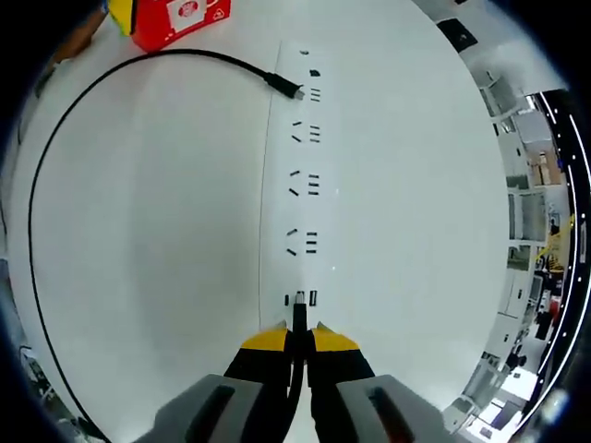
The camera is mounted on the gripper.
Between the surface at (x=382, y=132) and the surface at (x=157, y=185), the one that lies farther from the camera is the surface at (x=382, y=132).
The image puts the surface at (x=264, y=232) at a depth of 13 centimeters.
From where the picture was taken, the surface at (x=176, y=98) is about 11 centimeters away.
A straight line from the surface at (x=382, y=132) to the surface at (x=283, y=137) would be 10 centimeters long.
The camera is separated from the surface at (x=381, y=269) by 16 centimeters.
